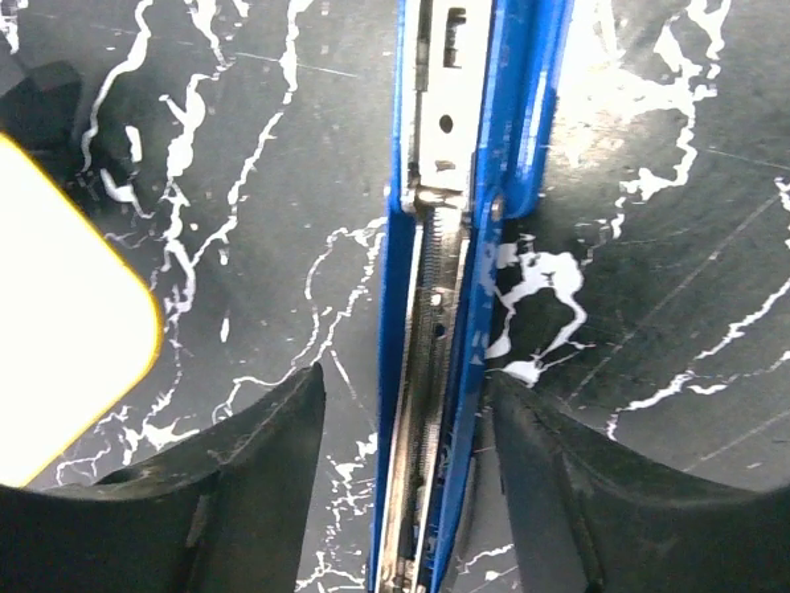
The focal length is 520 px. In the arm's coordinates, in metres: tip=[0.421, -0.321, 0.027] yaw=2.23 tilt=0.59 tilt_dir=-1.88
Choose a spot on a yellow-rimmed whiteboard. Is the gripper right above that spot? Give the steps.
Yellow-rimmed whiteboard: at (81, 318)
Where the gripper would land: (407, 387)
Gap right in the picture: about -0.098 m
Gap up in the picture: about 0.016 m
Picture right, in the arm's axes = (cos(yaw), sin(yaw)) = (cos(2.23), sin(2.23)) = (-0.612, 0.790)
Picture up, in the arm's axes = (-sin(yaw), cos(yaw)) = (-0.790, -0.612)
Move = gap right * picture right + gap up * picture up = -0.098 * (-0.612, 0.790) + 0.016 * (-0.790, -0.612) = (0.047, -0.087) m
Goal = tip + move = (0.421, -0.321) + (0.047, -0.087) = (0.468, -0.408) m
Length of the move = sqrt(0.047^2 + (-0.087)^2) = 0.099 m
Lined up (within 0.02 m)? 0.099 >= 0.02, so no
